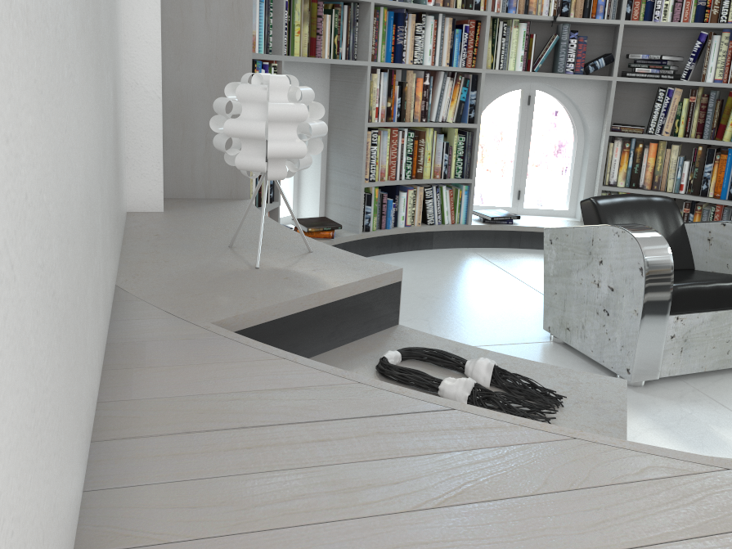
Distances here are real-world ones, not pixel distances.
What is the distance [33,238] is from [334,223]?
4075mm

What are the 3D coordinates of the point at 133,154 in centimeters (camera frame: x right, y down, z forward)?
(-82, -43, 258)

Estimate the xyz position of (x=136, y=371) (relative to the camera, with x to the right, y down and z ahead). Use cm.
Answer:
(-41, 18, 133)

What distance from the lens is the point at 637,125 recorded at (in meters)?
5.20

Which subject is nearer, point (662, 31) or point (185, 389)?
point (185, 389)

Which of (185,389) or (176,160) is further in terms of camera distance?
(176,160)

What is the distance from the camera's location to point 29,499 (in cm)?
57

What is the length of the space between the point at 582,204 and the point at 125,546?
3.05 meters

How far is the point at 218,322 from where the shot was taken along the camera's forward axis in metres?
1.61

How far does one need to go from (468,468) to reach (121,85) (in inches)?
71.5

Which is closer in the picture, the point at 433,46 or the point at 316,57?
the point at 316,57

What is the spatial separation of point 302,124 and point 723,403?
210 centimetres

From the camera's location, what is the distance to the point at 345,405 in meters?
1.24

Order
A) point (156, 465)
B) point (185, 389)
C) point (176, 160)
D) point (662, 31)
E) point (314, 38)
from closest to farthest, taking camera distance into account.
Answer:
point (156, 465), point (185, 389), point (176, 160), point (314, 38), point (662, 31)

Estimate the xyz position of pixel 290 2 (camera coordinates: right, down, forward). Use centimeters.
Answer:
(-41, -148, 390)

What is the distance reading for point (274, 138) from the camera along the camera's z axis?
194 centimetres

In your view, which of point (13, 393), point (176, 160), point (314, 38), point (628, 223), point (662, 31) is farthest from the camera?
point (662, 31)

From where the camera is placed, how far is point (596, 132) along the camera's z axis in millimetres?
5443

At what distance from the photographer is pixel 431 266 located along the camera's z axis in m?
4.77

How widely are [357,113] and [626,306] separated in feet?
7.50

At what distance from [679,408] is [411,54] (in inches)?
115

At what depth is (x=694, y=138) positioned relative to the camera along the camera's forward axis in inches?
194

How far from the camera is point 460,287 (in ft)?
14.3
